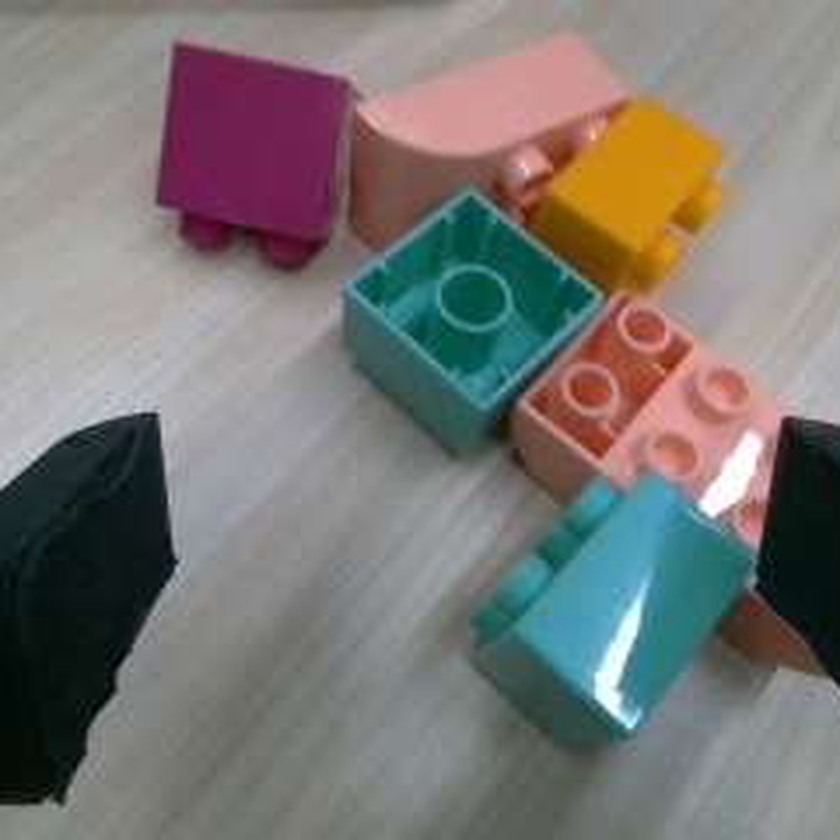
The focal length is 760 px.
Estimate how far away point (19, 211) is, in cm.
15.4
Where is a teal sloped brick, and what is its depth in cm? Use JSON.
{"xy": [610, 614], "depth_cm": 10.3}
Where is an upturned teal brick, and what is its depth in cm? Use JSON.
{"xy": [463, 316], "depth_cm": 13.5}
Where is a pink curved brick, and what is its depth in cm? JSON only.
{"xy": [481, 134], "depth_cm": 13.1}
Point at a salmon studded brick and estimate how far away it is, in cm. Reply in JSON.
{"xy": [656, 397], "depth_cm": 12.6}
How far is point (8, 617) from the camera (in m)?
0.06
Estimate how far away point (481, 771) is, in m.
0.12
